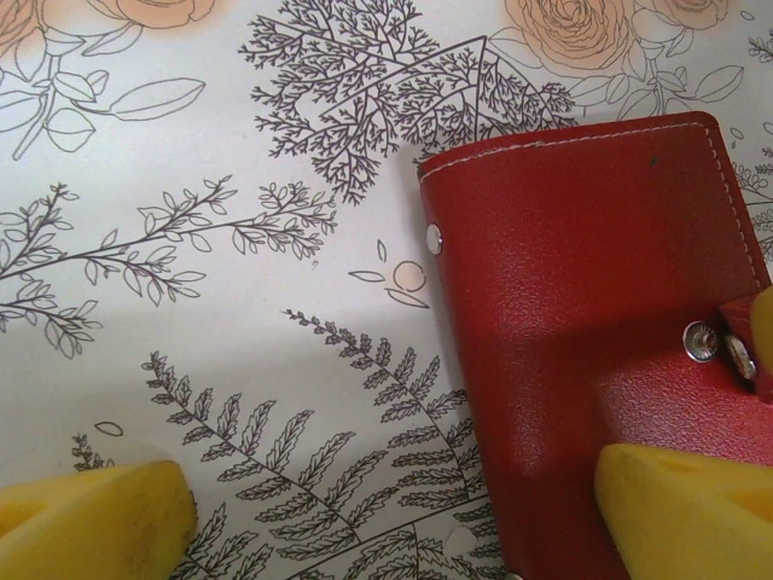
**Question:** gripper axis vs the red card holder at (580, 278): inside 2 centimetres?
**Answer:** no

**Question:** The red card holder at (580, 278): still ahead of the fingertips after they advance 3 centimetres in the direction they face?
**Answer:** no

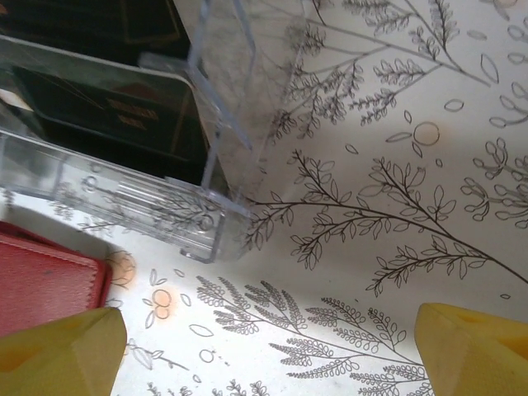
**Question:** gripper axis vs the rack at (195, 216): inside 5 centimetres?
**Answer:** yes

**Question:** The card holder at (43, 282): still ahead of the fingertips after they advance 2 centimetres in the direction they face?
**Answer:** yes

